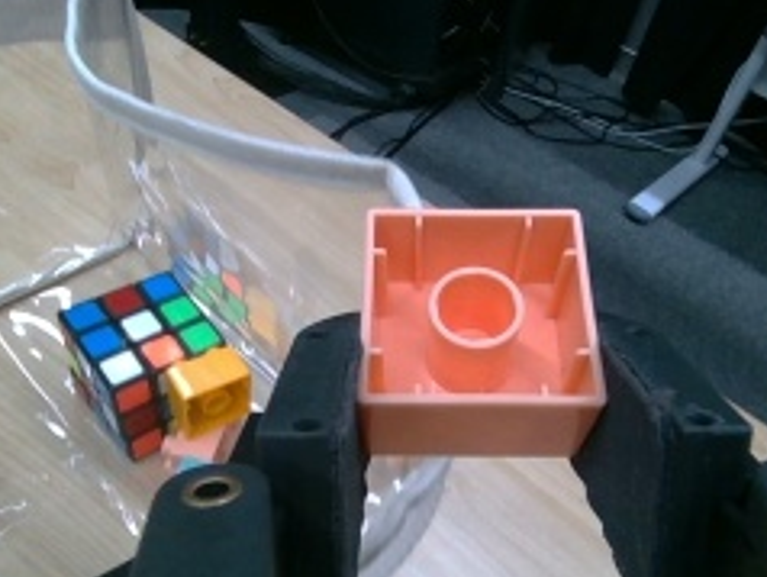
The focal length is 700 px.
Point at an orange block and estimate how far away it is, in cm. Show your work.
Location: (478, 372)
Opposite edges: (481, 211), (481, 452)
Span in pixels = 452 - 211 = 241 px
Actual span ≈ 3.6 cm
Depth = focal length * actual span / span in pixels = 700 * 3.6 / 241 = 10.5 cm
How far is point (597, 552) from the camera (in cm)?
35.3
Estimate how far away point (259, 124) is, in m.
0.546
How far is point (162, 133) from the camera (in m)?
0.197
